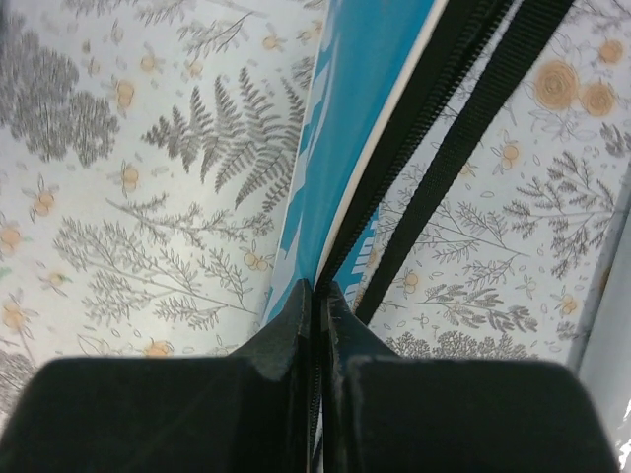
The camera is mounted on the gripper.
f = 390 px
1. How much further from the lens than pixel (273, 151) is pixel (615, 415)?
2.4in
2. How far is pixel (241, 341) from me, looking through this camera?
11.8in
3. Based on this photo, what's the distance between pixel (94, 285) and pixel (29, 209)?
2.7in
4. Pixel (216, 223): more than 7in from the lens or not? Answer yes or no.
Yes
5. Find the depth of pixel (29, 209).
10.7in
6. Let me check the distance from pixel (273, 151) to pixel (216, 223).
2.7in
7. From the camera, how far is pixel (94, 285)?
11.1in
